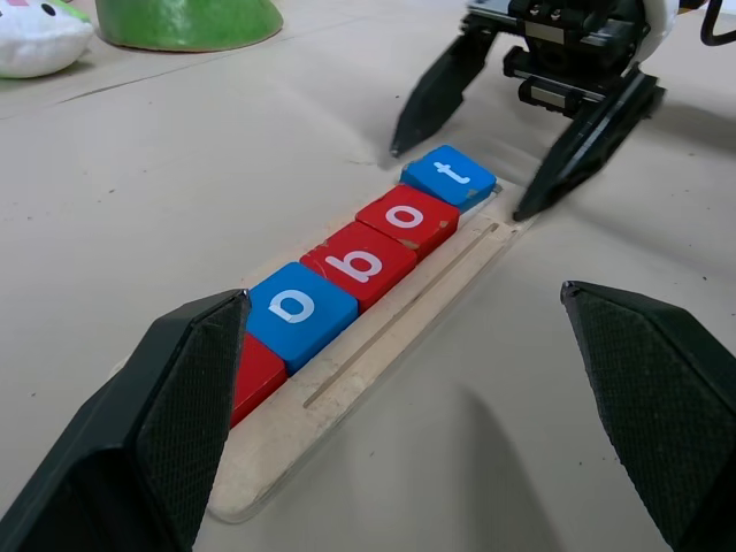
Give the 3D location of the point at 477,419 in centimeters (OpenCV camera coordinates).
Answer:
(3.0, 3.9, 12.4)

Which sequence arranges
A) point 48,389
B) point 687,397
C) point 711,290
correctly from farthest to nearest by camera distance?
point 711,290 > point 48,389 > point 687,397

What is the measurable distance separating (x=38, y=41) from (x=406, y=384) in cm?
30.2

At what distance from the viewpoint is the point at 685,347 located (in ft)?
0.219

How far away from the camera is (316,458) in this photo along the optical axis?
11.4 centimetres

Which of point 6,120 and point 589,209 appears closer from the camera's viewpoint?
point 589,209

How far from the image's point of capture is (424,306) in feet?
0.493

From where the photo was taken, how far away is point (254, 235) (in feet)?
0.587

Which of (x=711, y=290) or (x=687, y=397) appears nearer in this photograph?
(x=687, y=397)

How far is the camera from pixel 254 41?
0.344 m

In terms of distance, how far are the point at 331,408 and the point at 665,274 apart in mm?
137

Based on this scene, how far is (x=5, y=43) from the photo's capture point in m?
0.257

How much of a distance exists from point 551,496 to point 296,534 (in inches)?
2.41

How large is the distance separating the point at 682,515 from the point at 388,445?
0.222ft

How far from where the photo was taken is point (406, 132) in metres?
0.222

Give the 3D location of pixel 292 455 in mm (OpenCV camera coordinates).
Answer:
(-19, 45, 113)

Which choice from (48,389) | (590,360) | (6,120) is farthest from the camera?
(6,120)

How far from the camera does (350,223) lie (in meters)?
0.173

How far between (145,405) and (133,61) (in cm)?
33.3

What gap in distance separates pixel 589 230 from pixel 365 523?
0.148 metres

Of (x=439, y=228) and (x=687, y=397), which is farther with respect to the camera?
(x=439, y=228)

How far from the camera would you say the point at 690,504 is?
0.207 ft

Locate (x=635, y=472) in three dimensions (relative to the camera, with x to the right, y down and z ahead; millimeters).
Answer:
(45, 33, 76)
